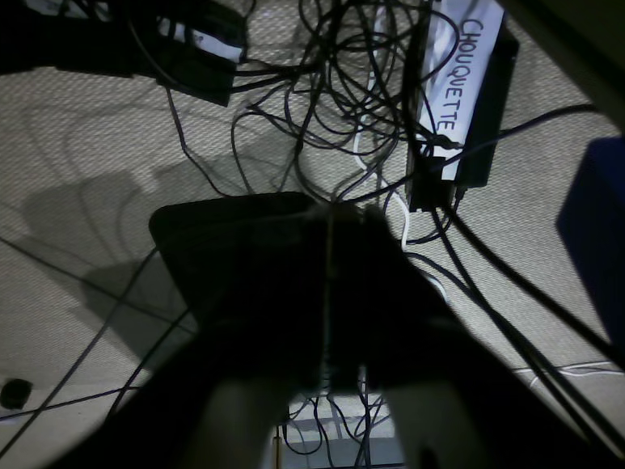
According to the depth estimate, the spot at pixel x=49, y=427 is 131.3 cm from the camera.
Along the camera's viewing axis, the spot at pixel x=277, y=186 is 76.8 cm out.
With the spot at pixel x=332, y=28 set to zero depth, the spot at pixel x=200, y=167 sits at 14.5 cm.
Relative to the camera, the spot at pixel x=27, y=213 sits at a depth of 83.9 cm.
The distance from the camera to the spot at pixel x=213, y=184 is 77.5 cm.
